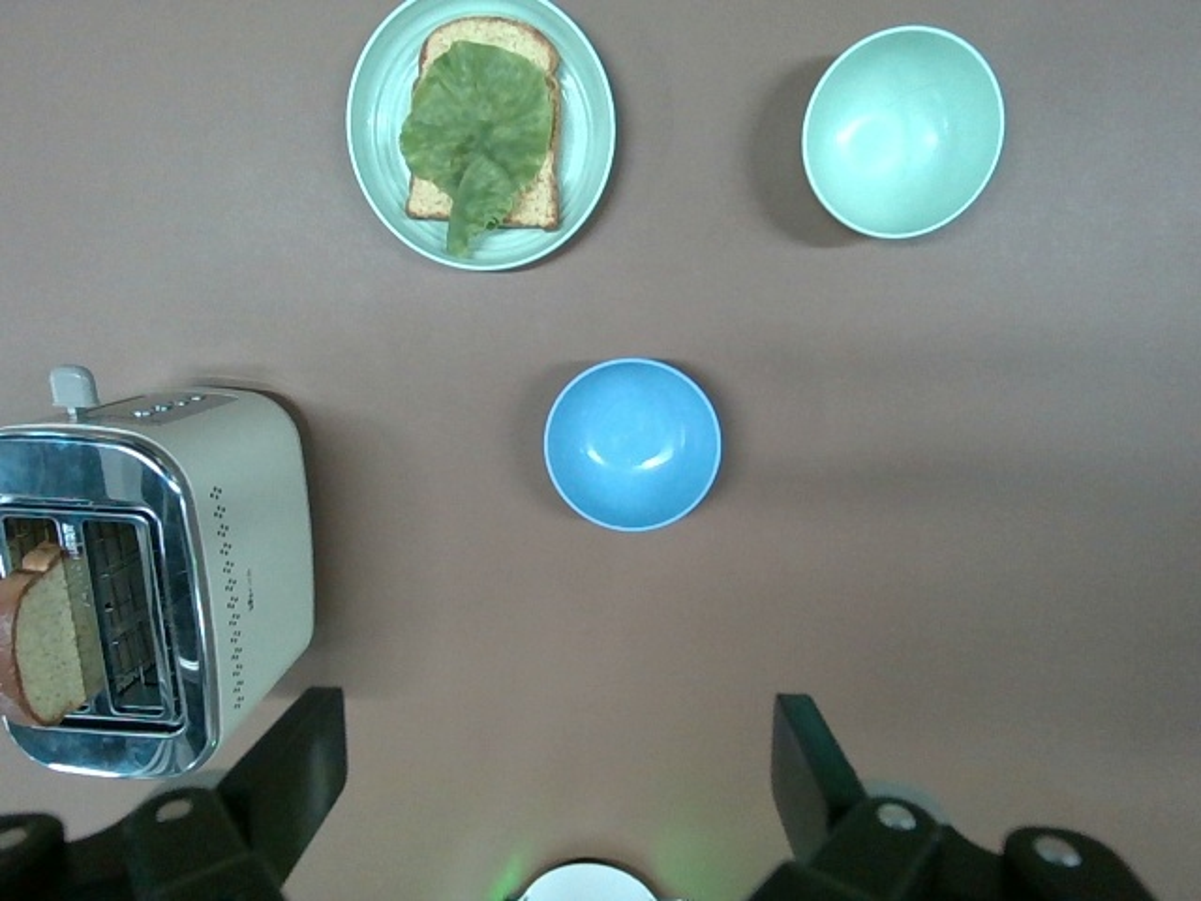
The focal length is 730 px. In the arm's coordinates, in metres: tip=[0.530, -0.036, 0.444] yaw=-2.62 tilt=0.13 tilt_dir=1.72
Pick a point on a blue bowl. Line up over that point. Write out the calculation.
Blue bowl: pixel (631, 442)
Going straight down, the gripper lands at: (620, 420)
Offset right in the image ≈ 0.009 m
Offset up in the image ≈ -0.018 m
Image right, in the arm's axes = (cos(yaw), sin(yaw)) = (cos(-2.62), sin(-2.62)) = (-0.867, -0.498)
Image up, in the arm's axes = (-sin(yaw), cos(yaw)) = (0.498, -0.867)
Move = offset right · image right + offset up · image up = 0.009 · (-0.867, -0.498) + (-0.018) · (0.498, -0.867) = (-0.017, 0.011) m
Goal = tip + move = (0.530, -0.036) + (-0.017, 0.011) = (0.513, -0.025) m
Distance to move = √((-0.017)² + 0.011²) = 0.02025 m
Already lined up (within 0.02 m)? 0.02025 ≥ 0.02, so no
